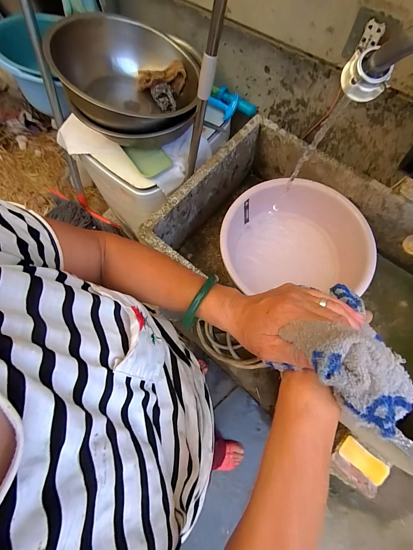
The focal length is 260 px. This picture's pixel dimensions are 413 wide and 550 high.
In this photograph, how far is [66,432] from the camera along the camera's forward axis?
0.191 m

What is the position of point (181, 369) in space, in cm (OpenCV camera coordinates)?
(-3.3, 12.3, 35.4)

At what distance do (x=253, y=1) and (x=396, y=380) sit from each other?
785mm

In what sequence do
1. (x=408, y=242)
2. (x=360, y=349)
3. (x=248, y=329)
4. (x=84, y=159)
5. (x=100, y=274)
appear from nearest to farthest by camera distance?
(x=360, y=349)
(x=248, y=329)
(x=100, y=274)
(x=408, y=242)
(x=84, y=159)

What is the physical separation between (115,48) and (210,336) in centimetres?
111.6

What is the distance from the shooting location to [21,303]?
0.631 ft

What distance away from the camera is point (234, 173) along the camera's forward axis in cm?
76.5

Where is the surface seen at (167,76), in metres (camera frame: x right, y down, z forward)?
(-0.108, -0.556, 0.692)

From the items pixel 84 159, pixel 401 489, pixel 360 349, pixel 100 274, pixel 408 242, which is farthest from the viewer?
pixel 401 489

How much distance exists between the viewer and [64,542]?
0.559ft

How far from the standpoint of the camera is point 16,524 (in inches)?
6.11

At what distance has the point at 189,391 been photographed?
34.8cm

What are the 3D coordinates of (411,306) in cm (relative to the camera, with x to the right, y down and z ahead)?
(57.1, 8.5, 72.8)

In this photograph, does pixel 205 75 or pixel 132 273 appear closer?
pixel 132 273

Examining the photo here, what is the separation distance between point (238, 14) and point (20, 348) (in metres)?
0.818

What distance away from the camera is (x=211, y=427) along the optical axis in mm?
414

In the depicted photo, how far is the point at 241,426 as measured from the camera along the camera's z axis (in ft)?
3.983

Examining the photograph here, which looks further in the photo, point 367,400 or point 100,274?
point 100,274

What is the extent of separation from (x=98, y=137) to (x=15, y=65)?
0.336 meters

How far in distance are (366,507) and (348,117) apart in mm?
1490

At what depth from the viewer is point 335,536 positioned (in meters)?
1.079

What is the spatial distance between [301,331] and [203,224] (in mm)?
630

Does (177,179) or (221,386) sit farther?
(221,386)
